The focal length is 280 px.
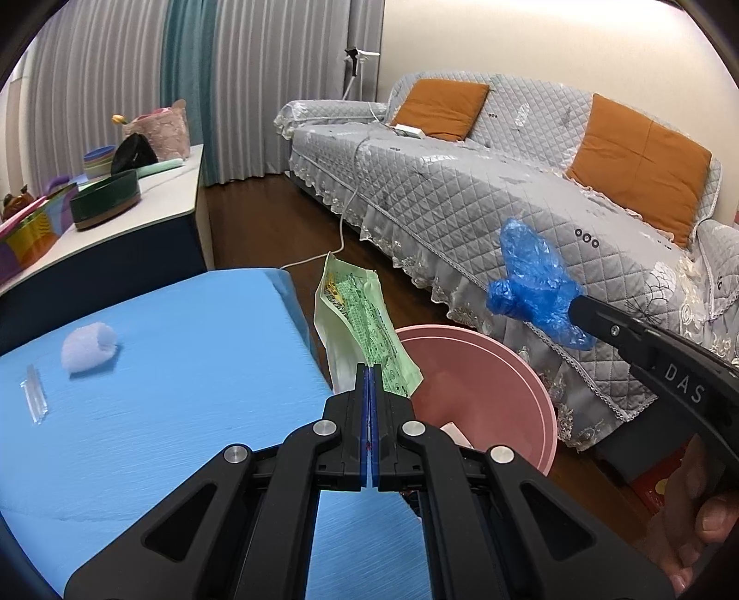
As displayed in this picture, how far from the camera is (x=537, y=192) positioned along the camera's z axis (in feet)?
1.58

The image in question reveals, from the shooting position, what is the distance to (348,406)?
0.09m

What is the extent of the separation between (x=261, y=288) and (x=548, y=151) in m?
1.17

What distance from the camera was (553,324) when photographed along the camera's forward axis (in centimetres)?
14.3

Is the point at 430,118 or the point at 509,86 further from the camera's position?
the point at 430,118

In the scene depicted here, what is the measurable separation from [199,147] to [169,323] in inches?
41.30

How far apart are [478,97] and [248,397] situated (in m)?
1.48

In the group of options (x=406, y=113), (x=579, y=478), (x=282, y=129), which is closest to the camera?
(x=579, y=478)

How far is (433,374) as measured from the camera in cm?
38.6

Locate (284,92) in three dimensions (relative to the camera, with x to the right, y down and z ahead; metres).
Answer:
(-0.637, -1.558, 1.636)

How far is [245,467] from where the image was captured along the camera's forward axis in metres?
0.06

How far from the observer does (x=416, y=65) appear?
1.45m

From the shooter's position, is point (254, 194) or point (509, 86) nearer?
point (509, 86)

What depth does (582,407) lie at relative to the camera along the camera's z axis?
40.8 centimetres

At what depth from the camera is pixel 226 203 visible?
1.50 meters

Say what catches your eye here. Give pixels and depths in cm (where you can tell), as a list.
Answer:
- grey quilted sofa (508, 194): 48.0 cm
- white side table (118, 222)
- white paper ball (88, 346)
- clear plastic strip (36, 399)
- pink bin (499, 369): 34.0 cm
- blue table (162, 393): 20.6 cm

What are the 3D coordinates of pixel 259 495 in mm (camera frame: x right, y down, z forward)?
(-31, 54, 61)

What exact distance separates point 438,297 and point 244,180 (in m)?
1.90
